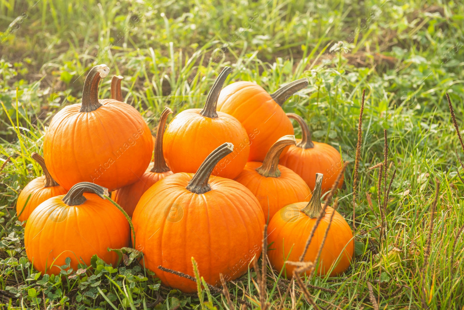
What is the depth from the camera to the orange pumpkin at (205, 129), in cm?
140.1
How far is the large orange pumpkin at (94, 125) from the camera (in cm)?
135.3
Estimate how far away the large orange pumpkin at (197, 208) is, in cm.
129.7
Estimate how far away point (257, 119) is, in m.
1.498
